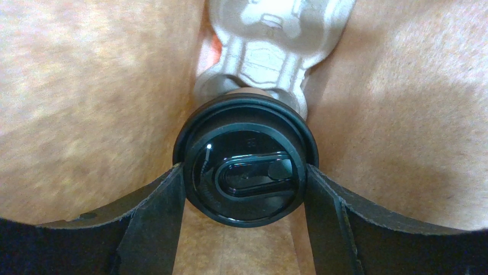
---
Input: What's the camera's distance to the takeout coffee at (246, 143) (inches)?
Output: roughly 5.2 in
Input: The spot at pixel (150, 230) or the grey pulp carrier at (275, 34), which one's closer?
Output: the spot at pixel (150, 230)
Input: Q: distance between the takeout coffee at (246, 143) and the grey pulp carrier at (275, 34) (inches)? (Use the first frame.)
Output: roughly 4.7 in
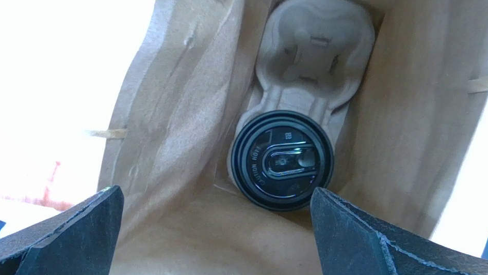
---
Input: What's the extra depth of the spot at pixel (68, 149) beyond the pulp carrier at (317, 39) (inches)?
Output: roughly 5.7 in
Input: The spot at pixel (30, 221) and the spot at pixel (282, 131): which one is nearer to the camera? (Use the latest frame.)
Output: the spot at pixel (282, 131)
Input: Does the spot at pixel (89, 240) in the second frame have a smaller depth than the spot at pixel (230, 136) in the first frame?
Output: yes
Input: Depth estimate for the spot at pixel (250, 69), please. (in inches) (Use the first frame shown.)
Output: roughly 8.5 in
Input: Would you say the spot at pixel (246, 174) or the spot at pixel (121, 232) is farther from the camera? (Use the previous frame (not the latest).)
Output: the spot at pixel (246, 174)
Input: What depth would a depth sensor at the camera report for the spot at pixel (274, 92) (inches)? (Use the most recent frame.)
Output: roughly 13.9 in
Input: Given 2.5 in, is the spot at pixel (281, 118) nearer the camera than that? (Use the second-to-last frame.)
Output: no
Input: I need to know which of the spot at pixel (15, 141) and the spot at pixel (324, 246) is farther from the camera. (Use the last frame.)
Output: the spot at pixel (15, 141)
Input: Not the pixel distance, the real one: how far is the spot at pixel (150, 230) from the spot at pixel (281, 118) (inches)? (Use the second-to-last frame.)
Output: roughly 3.4 in
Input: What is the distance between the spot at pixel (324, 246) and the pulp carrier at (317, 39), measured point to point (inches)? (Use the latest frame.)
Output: roughly 9.5 in
